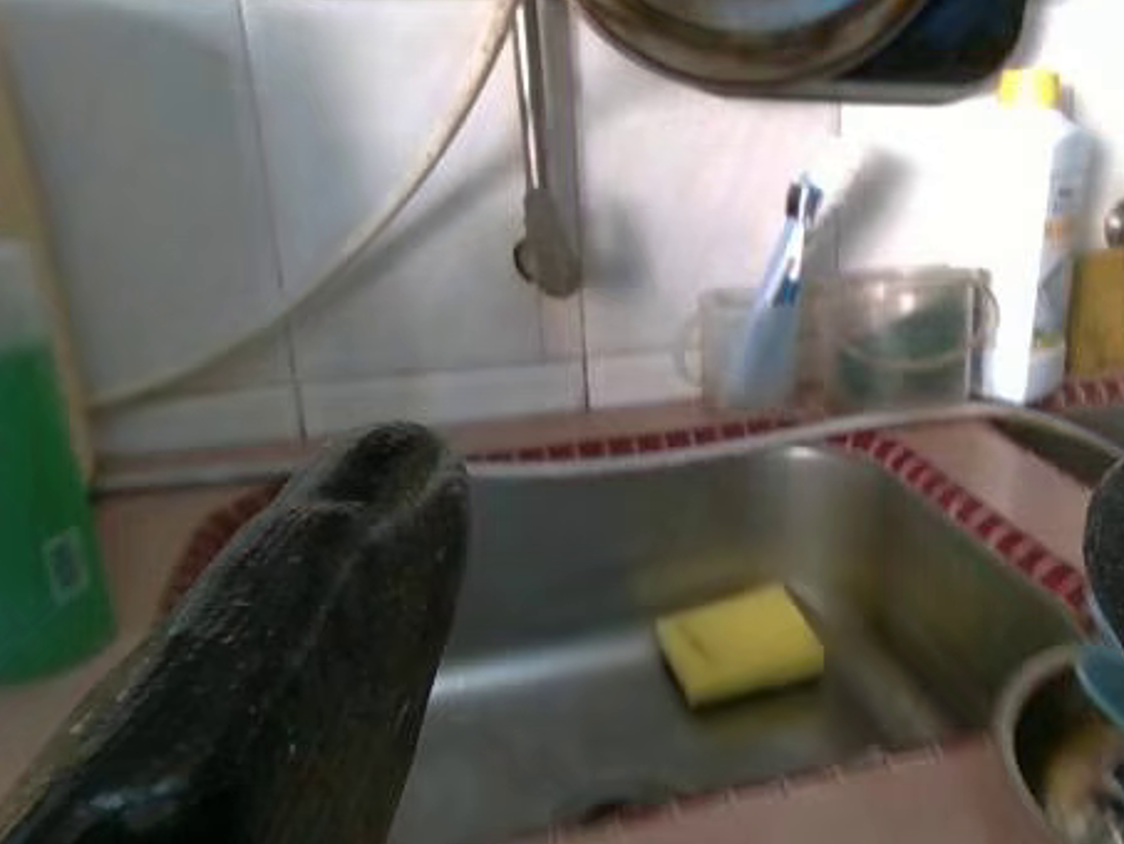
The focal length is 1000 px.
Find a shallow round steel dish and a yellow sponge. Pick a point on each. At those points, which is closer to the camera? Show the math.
Shallow round steel dish: pixel (1065, 755), depth ~ 32.9 cm
Yellow sponge: pixel (740, 644), depth ~ 63.9 cm
Compare the depths: 32.9 < 63.9
Closer to the camera: shallow round steel dish
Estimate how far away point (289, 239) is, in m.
0.602
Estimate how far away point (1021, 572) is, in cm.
49.3
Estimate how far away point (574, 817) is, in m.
0.539
